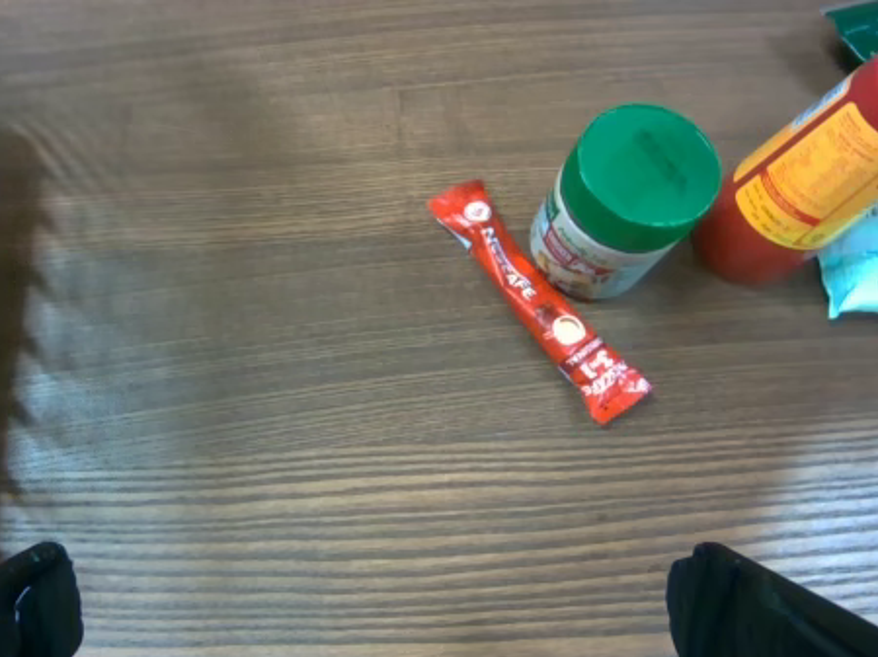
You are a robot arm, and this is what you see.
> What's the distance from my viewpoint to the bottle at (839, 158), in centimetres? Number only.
26.5
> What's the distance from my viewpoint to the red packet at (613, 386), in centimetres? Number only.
32.3
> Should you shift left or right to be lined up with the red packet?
right
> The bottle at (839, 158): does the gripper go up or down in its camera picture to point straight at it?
up
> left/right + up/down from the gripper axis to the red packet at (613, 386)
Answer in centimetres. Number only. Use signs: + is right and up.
[11.8, -8.6]
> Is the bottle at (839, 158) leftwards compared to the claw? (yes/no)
no
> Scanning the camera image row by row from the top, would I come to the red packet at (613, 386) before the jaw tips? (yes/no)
yes
